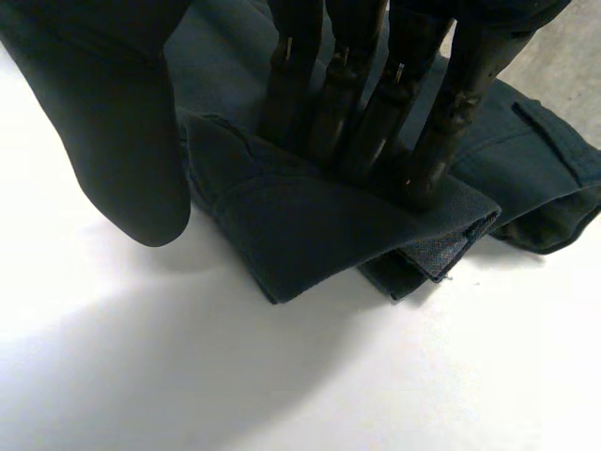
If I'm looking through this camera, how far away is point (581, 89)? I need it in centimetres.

Seen from the camera, point (581, 89) lies at a depth of 53.8 cm.

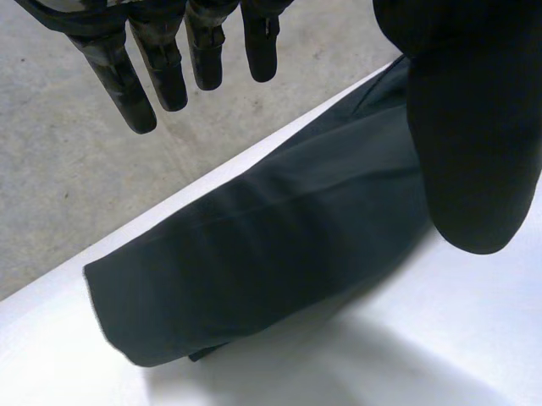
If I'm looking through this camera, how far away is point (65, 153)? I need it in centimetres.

Seen from the camera, point (65, 153) lies at a depth of 58.0 cm.

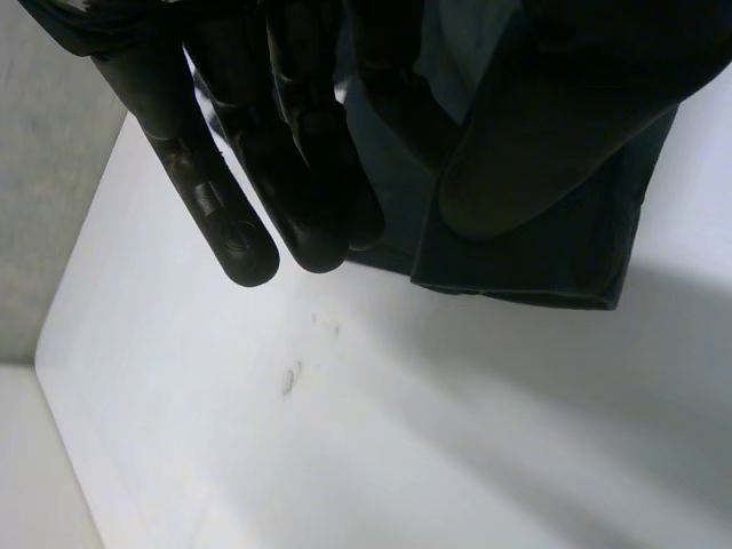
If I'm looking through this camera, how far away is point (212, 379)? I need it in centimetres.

Seen from the camera, point (212, 379) lies at a depth of 36.8 cm.

